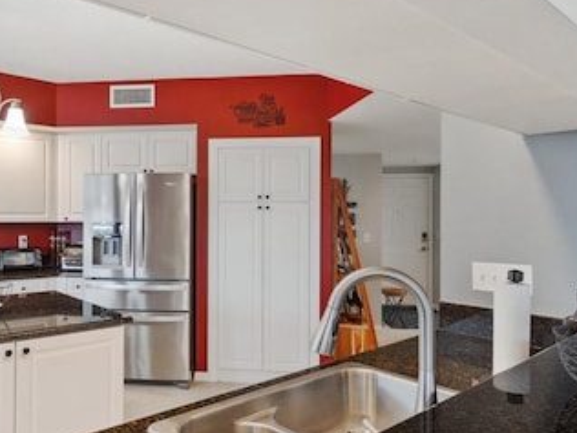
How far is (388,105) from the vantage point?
3.59m

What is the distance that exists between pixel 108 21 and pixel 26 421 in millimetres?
2297

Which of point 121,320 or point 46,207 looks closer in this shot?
point 121,320

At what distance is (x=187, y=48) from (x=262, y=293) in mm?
1977

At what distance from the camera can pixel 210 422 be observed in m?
1.08

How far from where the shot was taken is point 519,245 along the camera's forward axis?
6.67 ft

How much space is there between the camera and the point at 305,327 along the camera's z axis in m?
3.89

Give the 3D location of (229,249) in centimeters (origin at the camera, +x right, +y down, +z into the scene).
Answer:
(-52, 27, 392)

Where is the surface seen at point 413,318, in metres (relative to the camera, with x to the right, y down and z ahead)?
(1.60, 1.39, 7.00)

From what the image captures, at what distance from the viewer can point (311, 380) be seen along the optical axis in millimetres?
1373

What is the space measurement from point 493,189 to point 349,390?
3.47ft

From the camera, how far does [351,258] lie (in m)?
4.70

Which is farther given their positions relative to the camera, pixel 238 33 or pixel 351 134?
pixel 351 134

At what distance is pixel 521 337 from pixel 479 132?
923mm

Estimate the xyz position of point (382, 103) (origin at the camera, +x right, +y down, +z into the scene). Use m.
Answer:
(0.61, -0.79, 3.53)

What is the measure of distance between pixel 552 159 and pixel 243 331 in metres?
2.60

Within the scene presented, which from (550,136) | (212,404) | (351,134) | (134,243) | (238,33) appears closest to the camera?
(238,33)

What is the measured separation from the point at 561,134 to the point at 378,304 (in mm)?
5174

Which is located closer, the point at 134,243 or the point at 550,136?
the point at 550,136

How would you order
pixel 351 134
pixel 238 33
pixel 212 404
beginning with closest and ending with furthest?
pixel 238 33
pixel 212 404
pixel 351 134

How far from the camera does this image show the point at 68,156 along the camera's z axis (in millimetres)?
3933

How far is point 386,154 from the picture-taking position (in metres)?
6.69

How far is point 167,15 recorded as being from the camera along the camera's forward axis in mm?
773
